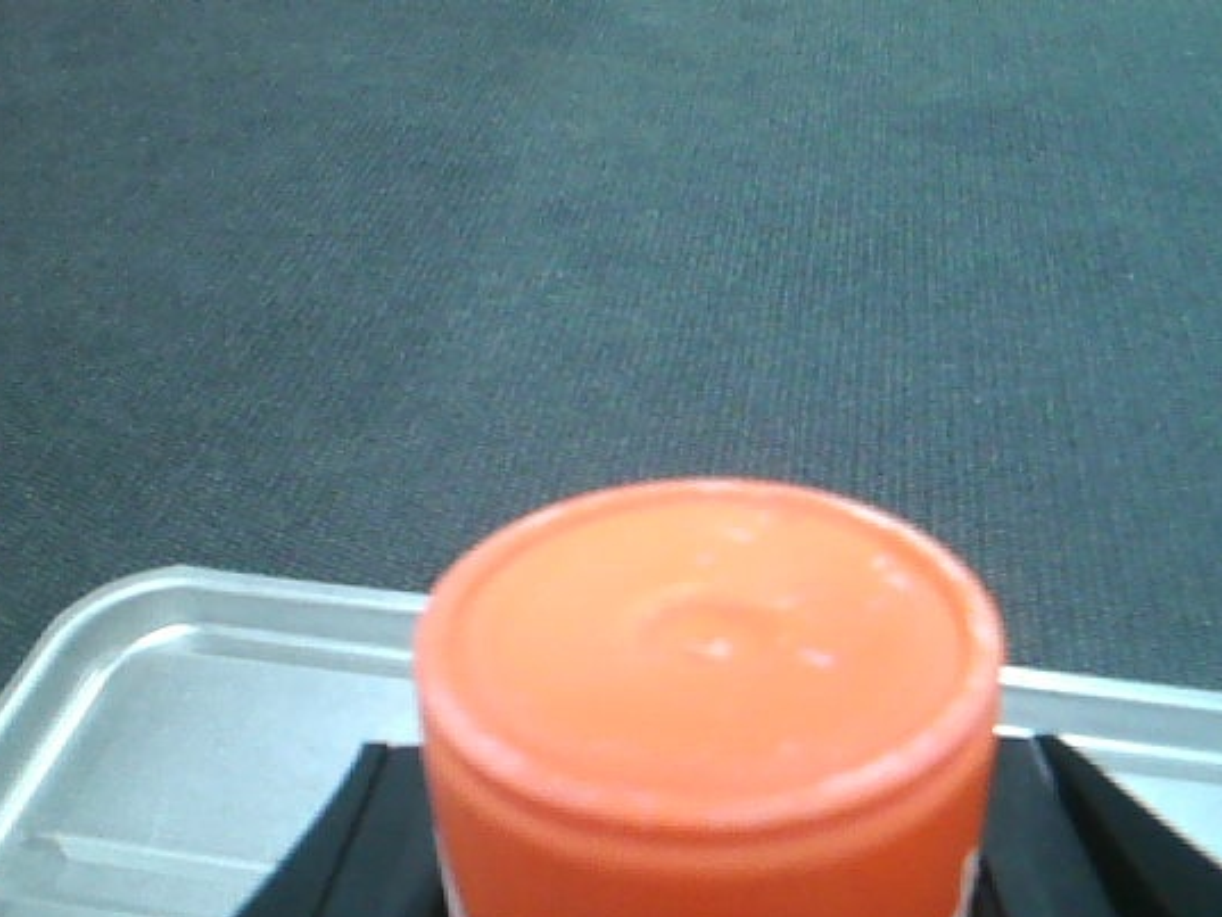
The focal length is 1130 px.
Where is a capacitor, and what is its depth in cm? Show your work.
Location: (708, 686)
Edges: (428, 785), (986, 785)
Size in the image = 986 - 428 = 558 px
True size ≈ 4.1 cm
Distance = focal length * true size / size in the image = 1130 * 4.1 / 558 = 8.3 cm
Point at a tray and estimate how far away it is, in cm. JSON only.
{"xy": [176, 729], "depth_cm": 17.2}
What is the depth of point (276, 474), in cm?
21.8
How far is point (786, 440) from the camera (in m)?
0.233
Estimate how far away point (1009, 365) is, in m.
0.254
